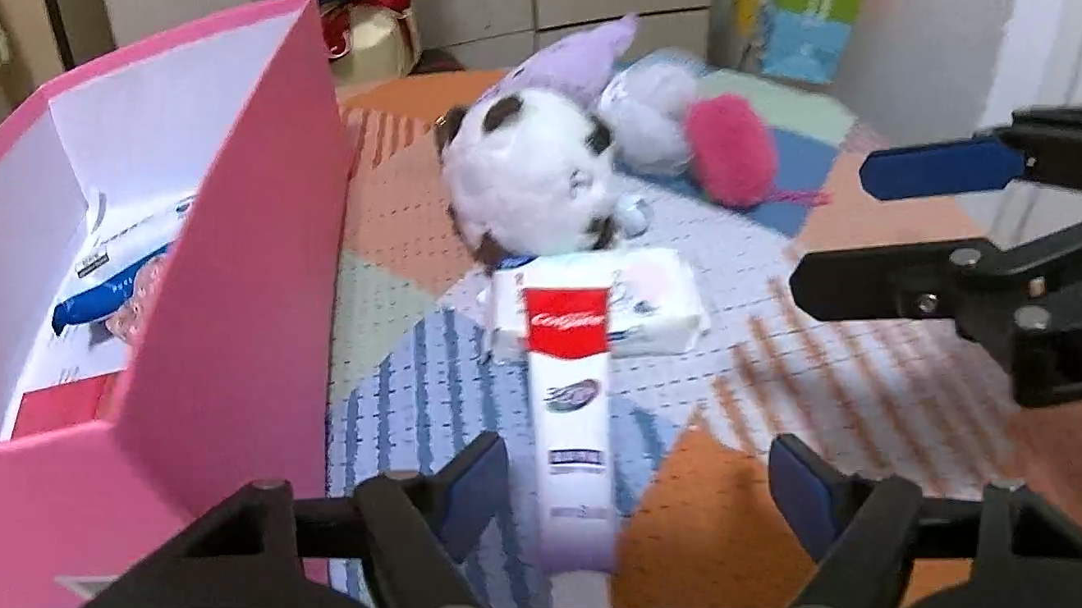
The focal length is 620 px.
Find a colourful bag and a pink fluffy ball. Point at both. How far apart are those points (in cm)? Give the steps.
Colourful bag: pixel (808, 10), depth: about 67.7 cm
Pink fluffy ball: pixel (730, 145), depth: about 29.9 cm
Gap across the image: about 32.8 cm
Depth gap = 67.7 - 29.9 = 37.8 cm
Distance = sqrt(gap across the image^2 + depth gap^2) = sqrt(32.8^2 + 37.8^2) = 50.0 cm
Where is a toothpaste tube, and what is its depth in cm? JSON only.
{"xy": [574, 387], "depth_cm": 20.0}
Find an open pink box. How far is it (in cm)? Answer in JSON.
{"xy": [241, 289], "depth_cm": 15.0}
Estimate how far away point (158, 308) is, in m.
0.100
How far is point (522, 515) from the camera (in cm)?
18.9
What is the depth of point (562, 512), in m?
0.170
